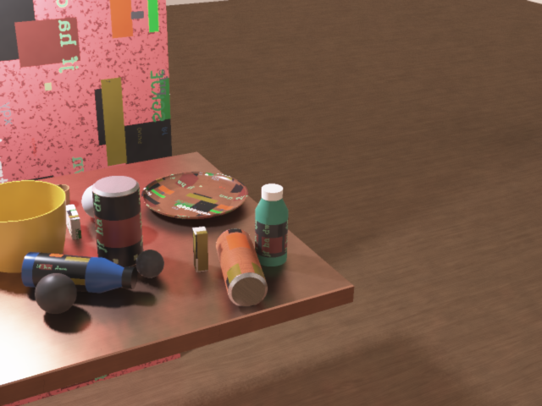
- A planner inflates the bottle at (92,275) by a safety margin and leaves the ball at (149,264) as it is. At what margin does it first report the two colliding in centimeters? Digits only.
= 1.4
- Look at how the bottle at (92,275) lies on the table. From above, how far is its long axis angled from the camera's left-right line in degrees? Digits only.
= 7
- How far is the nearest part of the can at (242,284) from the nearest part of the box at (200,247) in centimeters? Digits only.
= 1.4
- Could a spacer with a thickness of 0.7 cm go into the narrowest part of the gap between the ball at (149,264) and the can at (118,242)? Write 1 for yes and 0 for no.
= 1
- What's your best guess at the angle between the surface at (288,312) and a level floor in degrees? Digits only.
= 90
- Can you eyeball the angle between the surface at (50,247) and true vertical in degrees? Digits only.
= 10
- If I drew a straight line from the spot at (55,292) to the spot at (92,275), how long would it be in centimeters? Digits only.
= 6.3
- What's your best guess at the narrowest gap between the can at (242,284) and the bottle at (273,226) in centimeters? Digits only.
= 0.4
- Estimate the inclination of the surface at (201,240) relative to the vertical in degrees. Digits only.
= 0
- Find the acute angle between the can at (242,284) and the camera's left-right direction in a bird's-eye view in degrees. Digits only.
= 79
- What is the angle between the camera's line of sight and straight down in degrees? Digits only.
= 64
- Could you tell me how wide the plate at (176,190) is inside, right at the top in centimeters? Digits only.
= 17.5
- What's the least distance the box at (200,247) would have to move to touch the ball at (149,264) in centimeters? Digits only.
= 4.5
